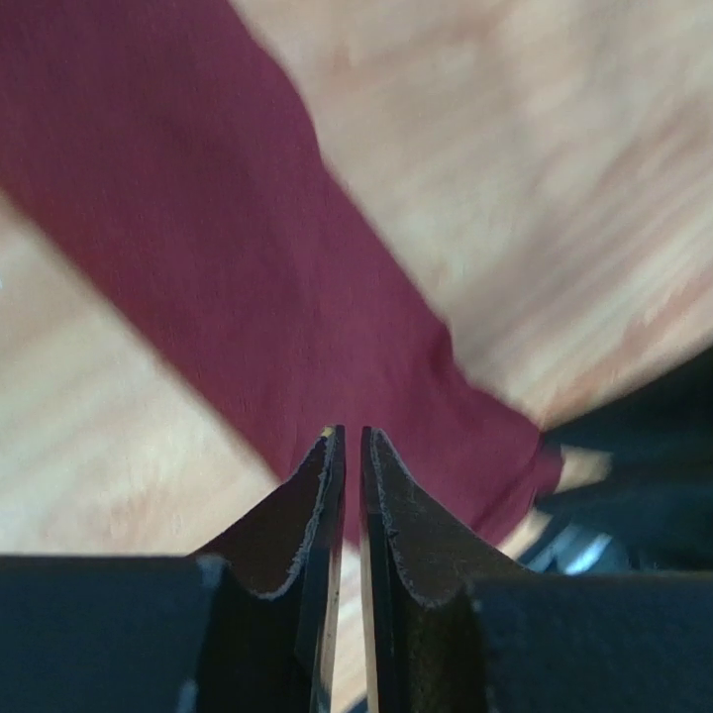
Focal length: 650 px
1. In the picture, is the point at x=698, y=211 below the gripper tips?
No.
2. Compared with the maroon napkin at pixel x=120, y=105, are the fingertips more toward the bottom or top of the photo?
The fingertips are nearer the bottom of the photo than the maroon napkin at pixel x=120, y=105.
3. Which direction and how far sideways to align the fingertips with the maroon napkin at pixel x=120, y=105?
7.0 cm to the left, more or less.
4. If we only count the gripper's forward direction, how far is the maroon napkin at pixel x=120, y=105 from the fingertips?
The maroon napkin at pixel x=120, y=105: 9.9 cm.
